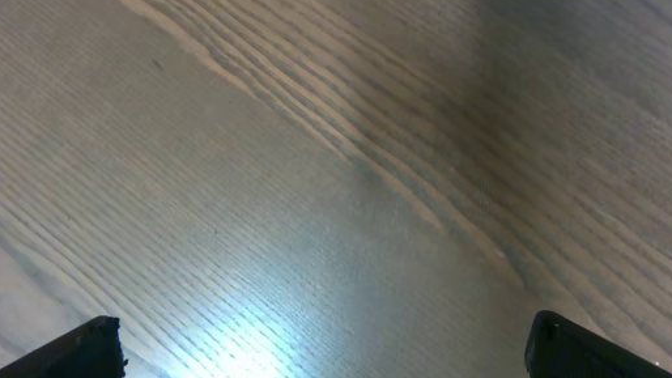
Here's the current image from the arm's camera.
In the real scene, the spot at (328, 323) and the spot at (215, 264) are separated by 8.5 centimeters, point to point.
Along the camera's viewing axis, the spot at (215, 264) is 28.1 centimeters out.
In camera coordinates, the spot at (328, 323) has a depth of 27.8 centimeters.
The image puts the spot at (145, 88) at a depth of 28.8 centimeters.
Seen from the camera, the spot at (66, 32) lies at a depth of 29.1 centimeters.
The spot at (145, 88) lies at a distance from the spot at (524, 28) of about 26.2 centimeters.
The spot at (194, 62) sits 28.9 centimeters from the camera.
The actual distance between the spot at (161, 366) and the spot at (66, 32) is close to 24.4 centimeters.
